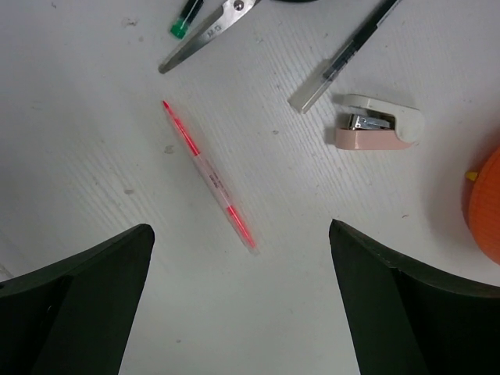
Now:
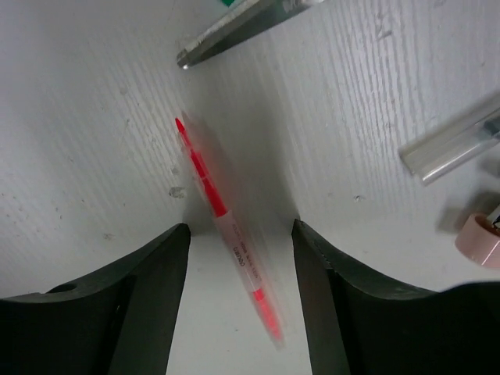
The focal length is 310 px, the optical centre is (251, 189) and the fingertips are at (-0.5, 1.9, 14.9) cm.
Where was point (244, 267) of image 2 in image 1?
[218, 189]
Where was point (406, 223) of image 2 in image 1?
[306, 142]
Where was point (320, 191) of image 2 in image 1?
[252, 132]
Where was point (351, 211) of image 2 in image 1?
[273, 141]
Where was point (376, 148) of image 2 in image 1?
[275, 100]
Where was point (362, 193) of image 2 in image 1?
[276, 128]
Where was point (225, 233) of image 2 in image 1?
[201, 166]
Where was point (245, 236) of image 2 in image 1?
[215, 167]
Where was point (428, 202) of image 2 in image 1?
[314, 127]
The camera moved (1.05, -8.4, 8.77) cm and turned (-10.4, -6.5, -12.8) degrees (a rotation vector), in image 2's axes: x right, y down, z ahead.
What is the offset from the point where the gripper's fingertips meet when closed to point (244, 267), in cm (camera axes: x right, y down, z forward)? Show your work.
Match in image 1: (218, 189)
Lens distortion: small
With the camera's turn undone = (218, 189) rotated by (10.4, 6.5, 12.8) degrees = (260, 129)
Parallax in y = 129 - 267 = -138 px
Pixels from centre = 129 - 189 = -60 px
Depth = (focal length * move down - pixels from centre * move ahead) / parallax = (310 * (-8.4) - (-60) * 8.77) / (-138) = (-2604 - (-526.2)) / (-138) = -2077.8 / (-138) = 15.1 cm
Right of the camera = (x - centre x) * depth / focal length = (244 - 251) * 15.1 / 310 = -0.3 cm
Down from the camera = (y - centre y) * depth / focal length = (267 - 189) * 15.1 / 310 = 3.8 cm
From the fingertips = (right, down, depth) - fingertips = (-0.3, 3.8, 15.1) - (-0.5, 1.9, 14.9) = (0.2, 1.9, 0.2) cm
Would the fingertips close on that exact spot? maybe
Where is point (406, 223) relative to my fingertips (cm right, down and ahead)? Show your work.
Match in image 1: (306, 142)
Lens distortion: small
With the camera's turn undone = (306, 142) rotated by (10.4, 6.5, 12.8) degrees = (363, 99)
Parallax in y = 99 - 223 = -124 px
Pixels from centre = 99 - 189 = -90 px
Depth = (focal length * move down - pixels from centre * move ahead) / parallax = (310 * (-8.4) - (-90) * 8.77) / (-124) = (-2604 - (-789.3)) / (-124) = -1814.7 / (-124) = 14.6 cm
Right of the camera = (x - centre x) * depth / focal length = (406 - 251) * 14.6 / 310 = 7.3 cm
Down from the camera = (y - centre y) * depth / focal length = (223 - 189) * 14.6 / 310 = 1.6 cm
From the fingertips = (right, down, depth) - fingertips = (7.3, 1.6, 14.6) - (-0.5, 1.9, 14.9) = (7.8, -0.3, -0.3) cm
Would the fingertips close on that exact spot? no
